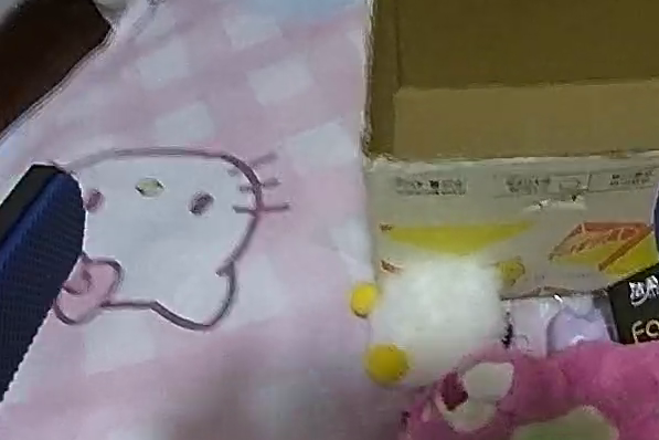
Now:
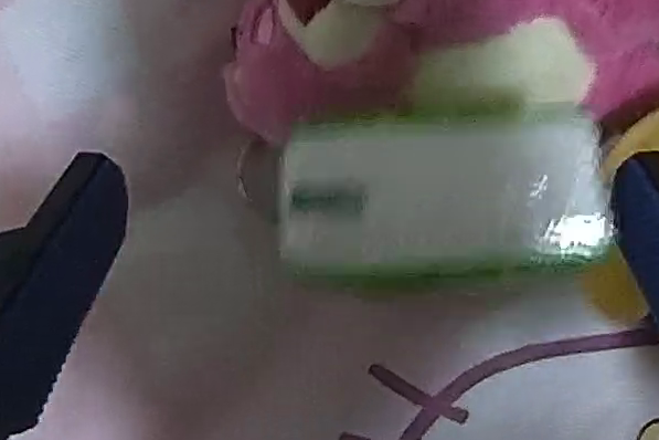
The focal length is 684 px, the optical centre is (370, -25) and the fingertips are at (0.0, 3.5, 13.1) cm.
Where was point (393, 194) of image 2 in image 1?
out of view
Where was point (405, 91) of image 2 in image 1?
out of view
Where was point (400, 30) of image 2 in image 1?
[503, 413]
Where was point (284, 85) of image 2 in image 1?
out of view
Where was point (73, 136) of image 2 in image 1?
out of view
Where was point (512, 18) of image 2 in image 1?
[566, 406]
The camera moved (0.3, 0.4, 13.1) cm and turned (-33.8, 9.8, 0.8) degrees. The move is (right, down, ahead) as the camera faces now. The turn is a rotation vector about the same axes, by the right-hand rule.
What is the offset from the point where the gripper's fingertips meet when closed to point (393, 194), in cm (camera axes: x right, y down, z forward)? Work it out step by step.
Match in image 1: out of view, so can't triangulate
Estimated depth ≈ 10.4 cm
Right of the camera ≈ 0.4 cm
Down from the camera ≈ 3.5 cm
Offset = (right, down, depth) - fingertips = (0.4, 3.5, 10.4) - (0.0, 3.5, 13.1) = (0.4, 0.0, -2.7) cm
Between the fingers? maybe
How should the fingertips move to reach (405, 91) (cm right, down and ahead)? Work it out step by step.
Match in image 1: out of view, so can't triangulate
Estimated depth ≈ 14.6 cm
Right of the camera = (x - centre x) * depth / focal length = (405 - 370) * 14.6 / 684 = 0.7 cm
Down from the camera = (y - centre y) * depth / focal length = (91 - (-25)) * 14.6 / 684 = 2.5 cm
Offset = (right, down, depth) - fingertips = (0.7, 2.5, 14.6) - (0.0, 3.5, 13.1) = (0.7, -1.0, 1.5) cm
Between the fingers? no
